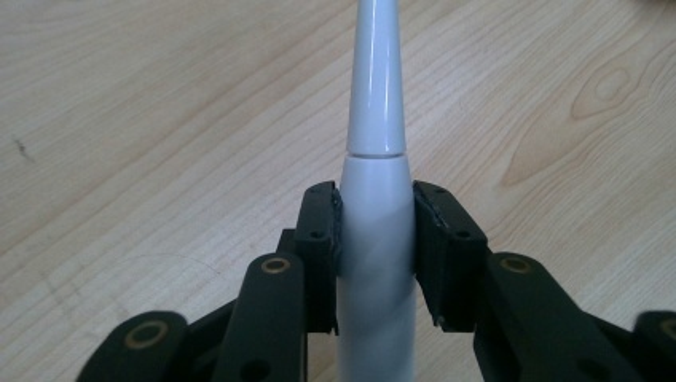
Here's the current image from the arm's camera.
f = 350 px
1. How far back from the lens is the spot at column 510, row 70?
0.190 m.
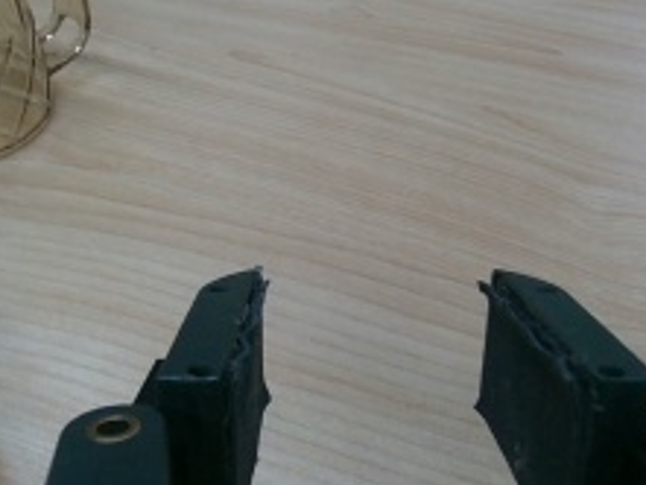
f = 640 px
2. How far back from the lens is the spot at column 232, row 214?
0.222 m.
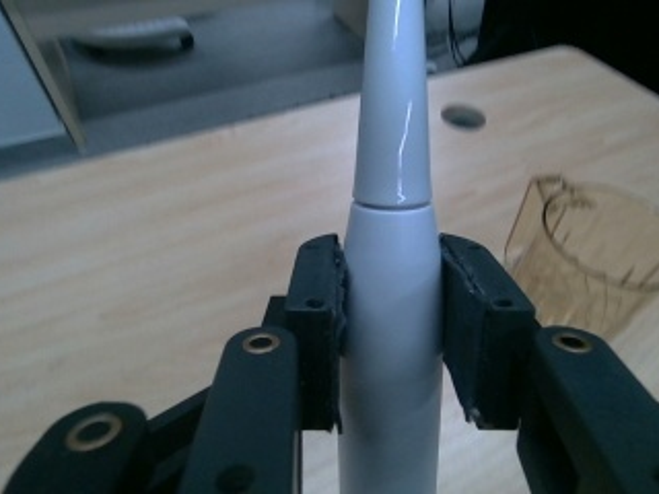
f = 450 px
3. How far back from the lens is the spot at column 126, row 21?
1.157 m.
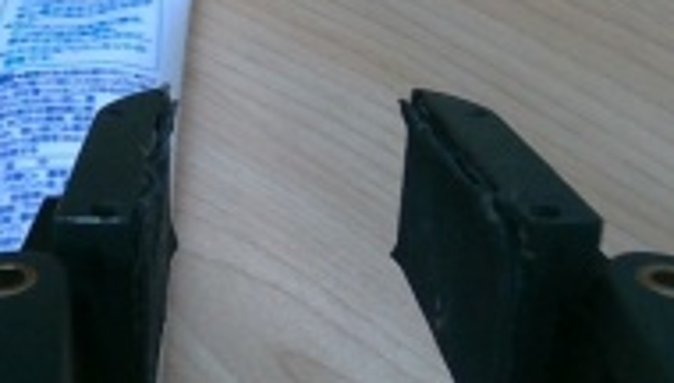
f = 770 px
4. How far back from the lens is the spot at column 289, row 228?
0.188 m.
